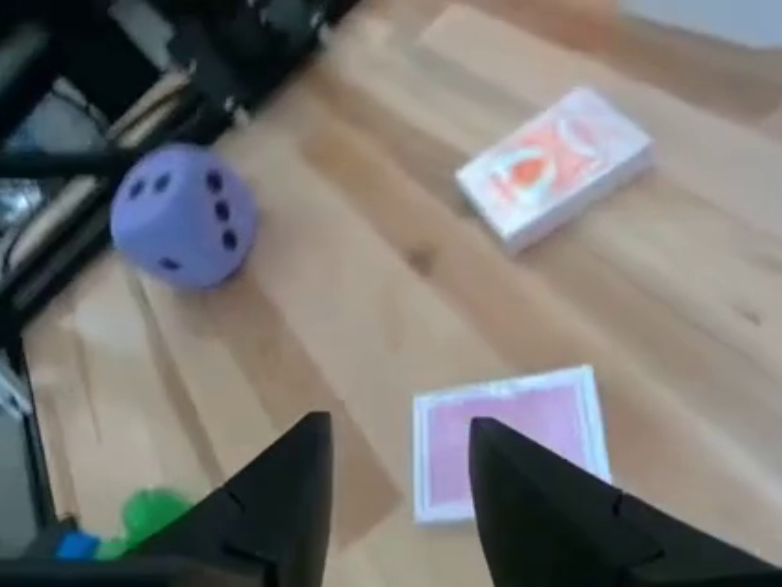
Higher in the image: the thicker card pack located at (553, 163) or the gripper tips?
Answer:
the thicker card pack located at (553, 163)
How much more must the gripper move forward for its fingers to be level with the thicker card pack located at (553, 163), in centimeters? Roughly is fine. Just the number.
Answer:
26
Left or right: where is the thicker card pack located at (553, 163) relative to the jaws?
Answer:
right
